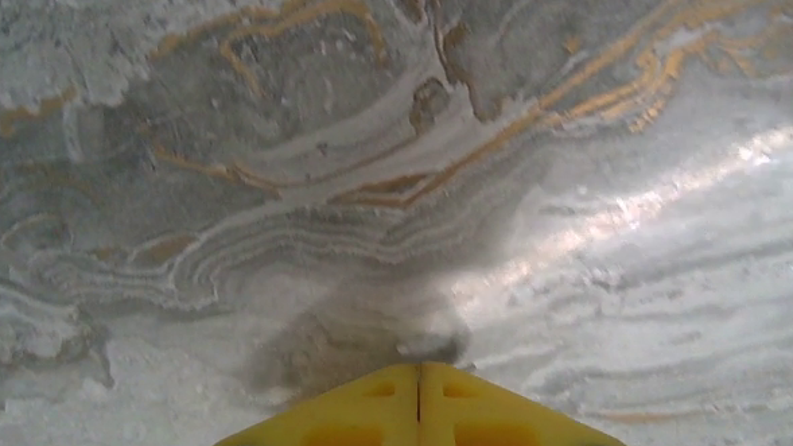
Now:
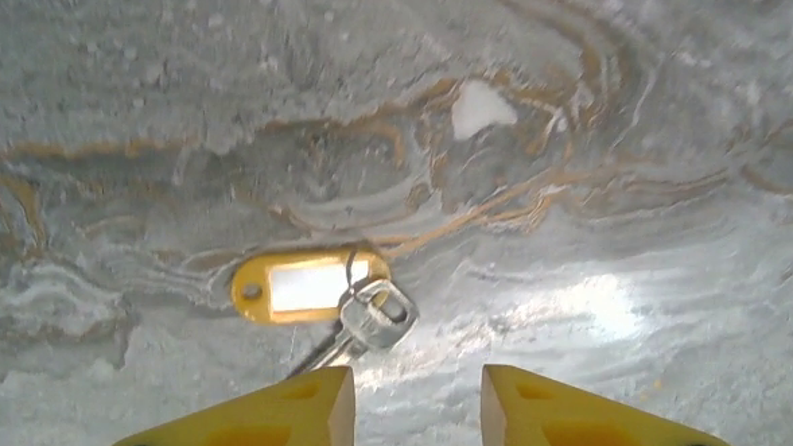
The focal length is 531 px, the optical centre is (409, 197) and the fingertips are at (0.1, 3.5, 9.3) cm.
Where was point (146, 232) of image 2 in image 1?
[69, 229]
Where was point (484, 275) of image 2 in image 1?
[570, 209]
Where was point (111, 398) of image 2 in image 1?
[117, 417]
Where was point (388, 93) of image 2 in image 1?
out of view
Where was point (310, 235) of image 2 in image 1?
[277, 195]
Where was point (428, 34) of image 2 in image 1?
out of view
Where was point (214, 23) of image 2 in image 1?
out of view
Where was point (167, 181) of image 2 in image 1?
[64, 158]
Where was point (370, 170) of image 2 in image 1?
[338, 78]
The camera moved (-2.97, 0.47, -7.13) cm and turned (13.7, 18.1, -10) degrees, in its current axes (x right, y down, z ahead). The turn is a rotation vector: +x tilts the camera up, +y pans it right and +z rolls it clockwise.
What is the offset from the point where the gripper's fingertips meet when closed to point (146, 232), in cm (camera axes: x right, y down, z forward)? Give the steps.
In image 1: (69, 229)
Lens distortion: small
With the camera's turn undone = (69, 229) rotated by (-13.7, -18.1, 10) degrees = (-276, 292)
Shift in x = -276 − 146 = -422 px
Pixels from centre = -276 − 409 = -685 px
Depth = (focal length × move right − pixels from centre × move ahead) / shift = (531 × (-2.97) − (-685) × (-7.13)) / (-422) = (-1577.07 − 4884.05) / (-422) = -6461.12 / (-422) = 15.3 cm
Right of the camera = (x − centre x) × depth / focal length = (146 − 409) × 15.3 / 531 = -7.6 cm
Down from the camera = (y − centre y) × depth / focal length = (232 − 197) × 15.3 / 531 = 1.0 cm
Offset = (right, down, depth) − fingertips = (-7.6, 1.0, 15.3) − (0.1, 3.5, 9.3) = (-7.7, -2.5, 6.0) cm
Between the fingers? no
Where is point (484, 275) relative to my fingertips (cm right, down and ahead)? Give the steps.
In image 1: (570, 209)
Lens distortion: small
With the camera's turn undone = (570, 209) rotated by (-13.7, -18.1, 10) degrees = (385, 350)
Shift in x = 385 − 484 = -99 px
Pixels from centre = 385 − 409 = -24 px
Depth = (focal length × move right − pixels from centre × move ahead) / shift = (531 × (-2.97) − (-24) × (-7.13)) / (-99) = (-1577.07 − 171.12) / (-99) = -1748.19 / (-99) = 17.7 cm
Right of the camera = (x − centre x) × depth / focal length = (484 − 409) × 17.7 / 531 = 2.5 cm
Down from the camera = (y − centre y) × depth / focal length = (275 − 197) × 17.7 / 531 = 2.6 cm
Offset = (right, down, depth) − fingertips = (2.5, 2.6, 17.7) − (0.1, 3.5, 9.3) = (2.4, -0.9, 8.4) cm
Between the fingers? no
